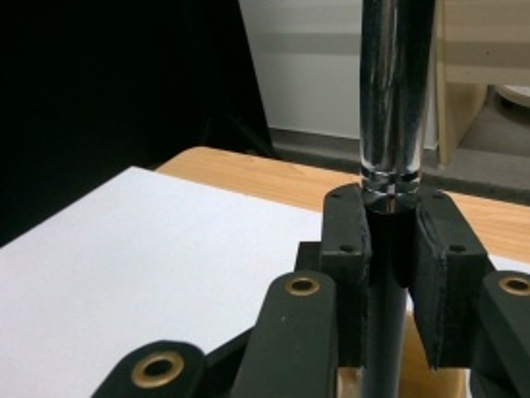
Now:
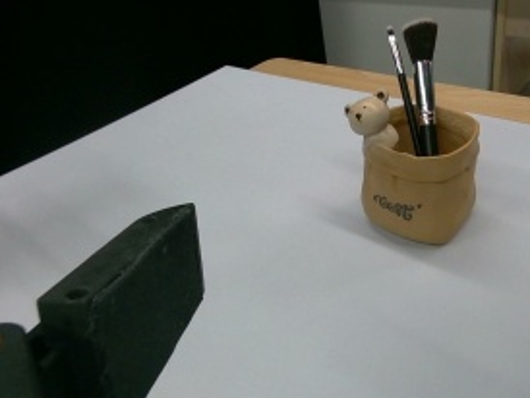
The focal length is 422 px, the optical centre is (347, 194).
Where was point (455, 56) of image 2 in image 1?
hidden
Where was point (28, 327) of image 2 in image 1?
out of view
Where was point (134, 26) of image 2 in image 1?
[36, 99]
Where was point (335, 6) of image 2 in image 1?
[270, 58]
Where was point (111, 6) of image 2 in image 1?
[4, 80]
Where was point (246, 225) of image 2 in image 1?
out of view
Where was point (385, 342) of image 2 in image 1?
out of view
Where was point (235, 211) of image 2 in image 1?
out of view
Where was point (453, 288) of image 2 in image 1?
out of view
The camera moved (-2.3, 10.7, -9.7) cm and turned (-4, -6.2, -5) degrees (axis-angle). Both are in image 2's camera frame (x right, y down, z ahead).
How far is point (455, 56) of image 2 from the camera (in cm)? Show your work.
In image 1: hidden, so can't triangulate
Estimated depth ≈ 152.8 cm
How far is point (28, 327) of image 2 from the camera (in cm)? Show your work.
In image 1: out of view, so can't triangulate
Estimated depth ≈ 29.3 cm
